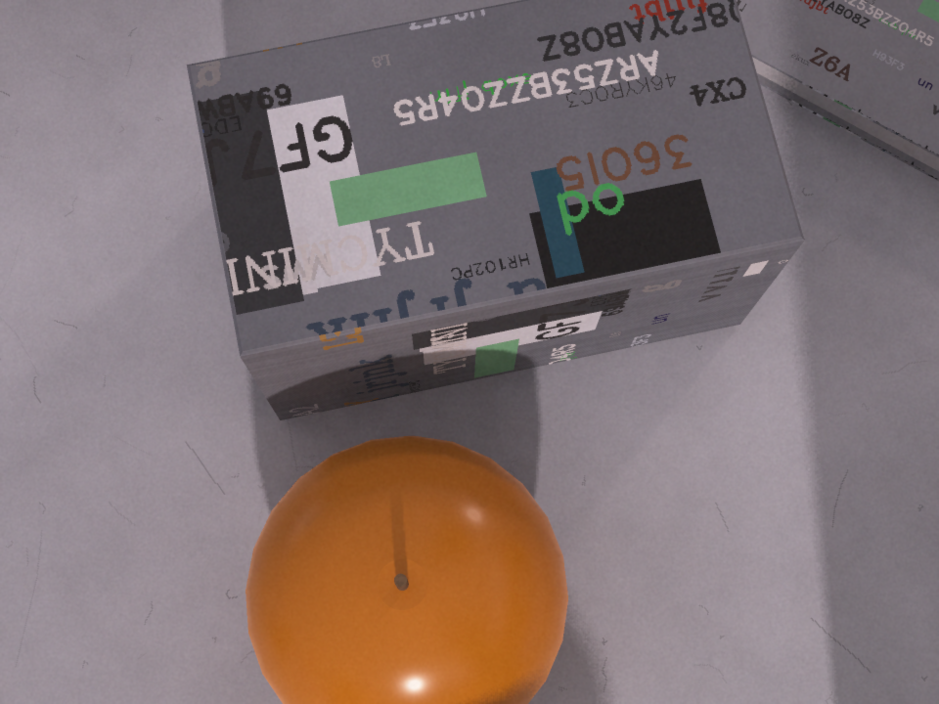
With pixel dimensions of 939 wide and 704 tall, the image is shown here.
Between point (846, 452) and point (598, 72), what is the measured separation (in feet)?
0.393

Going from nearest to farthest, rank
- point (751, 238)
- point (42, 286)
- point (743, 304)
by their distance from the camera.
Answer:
1. point (751, 238)
2. point (743, 304)
3. point (42, 286)

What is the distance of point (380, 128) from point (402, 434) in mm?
88

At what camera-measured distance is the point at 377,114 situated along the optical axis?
299 millimetres

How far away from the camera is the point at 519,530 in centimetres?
29.4

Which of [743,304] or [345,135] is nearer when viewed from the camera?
[345,135]

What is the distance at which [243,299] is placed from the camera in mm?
289

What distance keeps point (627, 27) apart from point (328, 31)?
0.105 meters

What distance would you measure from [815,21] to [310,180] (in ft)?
0.499

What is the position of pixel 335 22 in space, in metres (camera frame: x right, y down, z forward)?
(-0.036, -0.089, 0.381)

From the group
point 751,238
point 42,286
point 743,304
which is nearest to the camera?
point 751,238

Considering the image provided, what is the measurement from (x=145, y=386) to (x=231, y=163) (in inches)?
3.27

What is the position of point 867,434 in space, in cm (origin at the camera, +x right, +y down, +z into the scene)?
(10.0, 2.1, 35.5)

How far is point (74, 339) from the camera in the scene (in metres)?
0.359

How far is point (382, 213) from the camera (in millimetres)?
294

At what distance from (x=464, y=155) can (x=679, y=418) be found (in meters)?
0.098

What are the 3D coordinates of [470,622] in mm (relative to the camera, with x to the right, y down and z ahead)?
(0, 54, 281)

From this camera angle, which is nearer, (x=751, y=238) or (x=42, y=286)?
(x=751, y=238)

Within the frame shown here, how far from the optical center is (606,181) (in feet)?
0.972

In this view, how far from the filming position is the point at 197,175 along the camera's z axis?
37.0 centimetres

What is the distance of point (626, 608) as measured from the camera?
34.4 centimetres

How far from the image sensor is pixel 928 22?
1.210 feet
